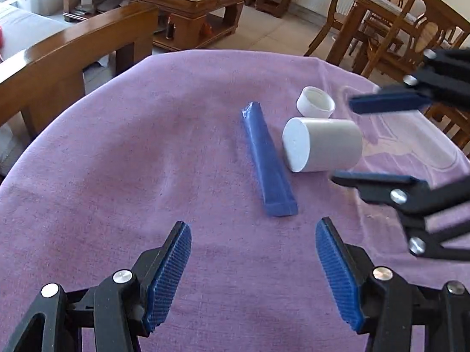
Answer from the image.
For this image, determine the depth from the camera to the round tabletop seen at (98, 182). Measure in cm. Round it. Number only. 14
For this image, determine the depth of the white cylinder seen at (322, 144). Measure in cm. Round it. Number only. 18
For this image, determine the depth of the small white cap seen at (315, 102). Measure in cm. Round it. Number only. 25
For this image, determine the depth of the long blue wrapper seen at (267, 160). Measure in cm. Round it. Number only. 18
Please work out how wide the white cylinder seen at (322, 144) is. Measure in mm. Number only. 38
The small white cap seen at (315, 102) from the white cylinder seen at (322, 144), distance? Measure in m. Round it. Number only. 0.08
